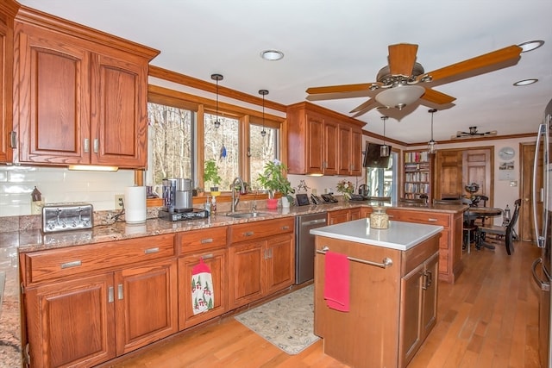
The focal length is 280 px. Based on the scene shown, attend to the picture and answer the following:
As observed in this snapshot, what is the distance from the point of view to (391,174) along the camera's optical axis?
23.4 feet

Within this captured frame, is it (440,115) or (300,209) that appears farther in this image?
(440,115)

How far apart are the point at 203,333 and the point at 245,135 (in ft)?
7.46

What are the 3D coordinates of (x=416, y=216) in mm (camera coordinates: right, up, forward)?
(1935, -453, 3930)

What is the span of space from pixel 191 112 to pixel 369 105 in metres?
1.89

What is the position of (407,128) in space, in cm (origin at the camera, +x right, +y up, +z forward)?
(256, 107, 554)

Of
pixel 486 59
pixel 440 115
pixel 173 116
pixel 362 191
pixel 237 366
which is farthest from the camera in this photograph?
pixel 362 191

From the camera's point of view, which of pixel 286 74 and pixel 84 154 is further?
pixel 286 74

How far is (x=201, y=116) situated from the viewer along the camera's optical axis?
3166 millimetres

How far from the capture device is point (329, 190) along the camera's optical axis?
4836 millimetres

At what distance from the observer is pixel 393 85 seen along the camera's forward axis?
6.60 ft

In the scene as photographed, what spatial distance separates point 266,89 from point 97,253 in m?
2.39

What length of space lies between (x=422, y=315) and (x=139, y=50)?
9.60ft

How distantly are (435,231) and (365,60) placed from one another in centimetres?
153

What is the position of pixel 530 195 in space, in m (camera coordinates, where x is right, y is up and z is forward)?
(5.42, -0.24, 6.05)

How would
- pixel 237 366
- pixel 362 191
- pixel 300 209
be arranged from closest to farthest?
pixel 237 366
pixel 300 209
pixel 362 191

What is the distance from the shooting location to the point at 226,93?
3334 mm

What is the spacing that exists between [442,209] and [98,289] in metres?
3.87

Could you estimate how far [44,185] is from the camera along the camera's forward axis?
2.16 metres

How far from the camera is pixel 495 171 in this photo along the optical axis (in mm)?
6414

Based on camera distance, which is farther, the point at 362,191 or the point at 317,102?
the point at 362,191

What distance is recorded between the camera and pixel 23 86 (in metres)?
1.80

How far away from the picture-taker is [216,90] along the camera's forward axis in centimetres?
322
